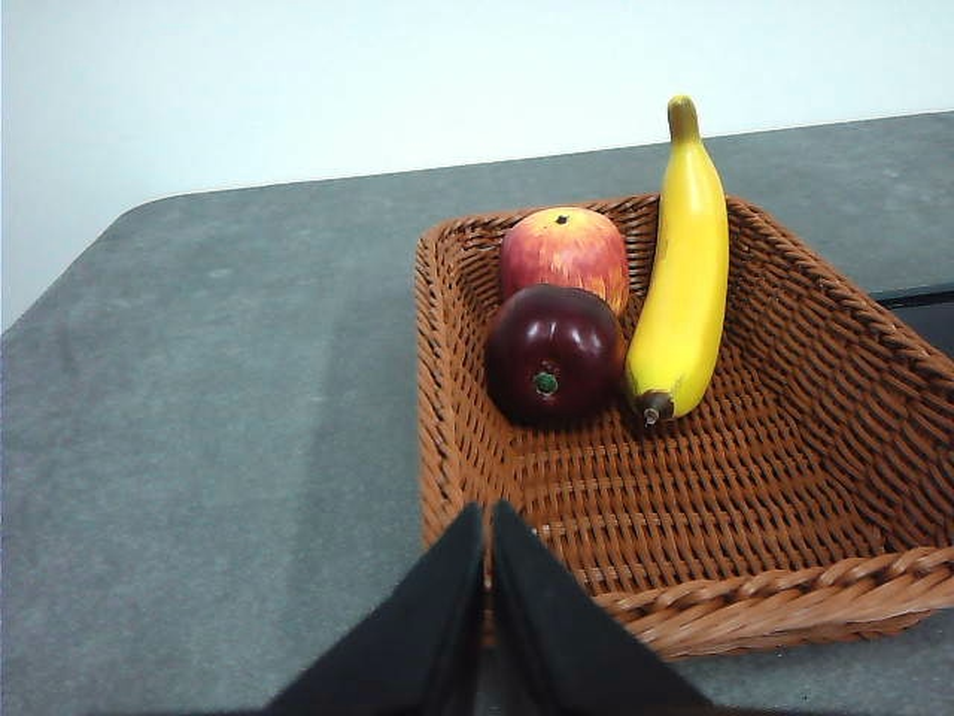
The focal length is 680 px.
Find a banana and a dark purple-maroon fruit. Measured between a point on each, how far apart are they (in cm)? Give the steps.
Banana: at (674, 346), depth ~ 29.7 cm
Dark purple-maroon fruit: at (555, 357), depth ~ 29.1 cm
Gap in the image plane ~ 5.3 cm
Depth gap = 29.7 - 29.1 = 0.6 cm
Straight-line distance = sqrt(gap in the image plane**2 + depth gap**2) = sqrt(5.3**2 + 0.6**2) = 5.3 cm
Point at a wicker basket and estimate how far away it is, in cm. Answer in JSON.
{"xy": [783, 515], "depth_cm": 26.6}
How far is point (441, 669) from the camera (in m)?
0.078
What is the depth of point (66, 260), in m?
0.705
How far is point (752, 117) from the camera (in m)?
0.716
